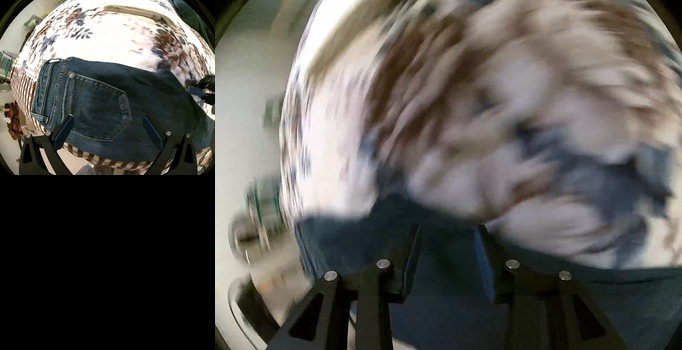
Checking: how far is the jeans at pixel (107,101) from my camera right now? Roughly 17.4 cm
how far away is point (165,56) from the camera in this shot Roughly 17.3 cm
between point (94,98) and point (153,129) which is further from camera Point (94,98)
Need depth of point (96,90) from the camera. Roughly 17.7 cm
